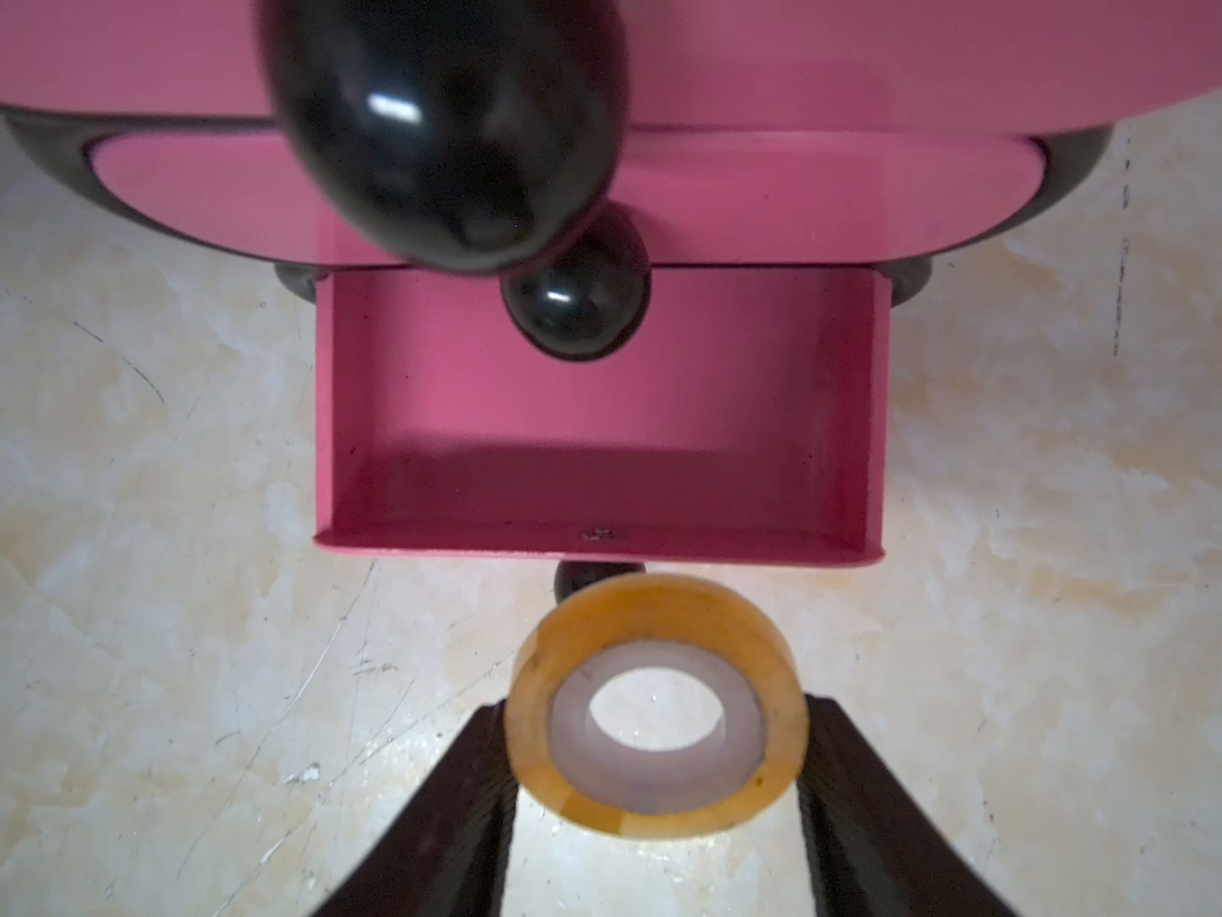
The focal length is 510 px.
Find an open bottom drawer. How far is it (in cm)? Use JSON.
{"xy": [593, 414], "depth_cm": 18.5}
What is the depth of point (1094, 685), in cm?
19.8
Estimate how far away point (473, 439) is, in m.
0.19
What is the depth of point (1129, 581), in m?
0.20
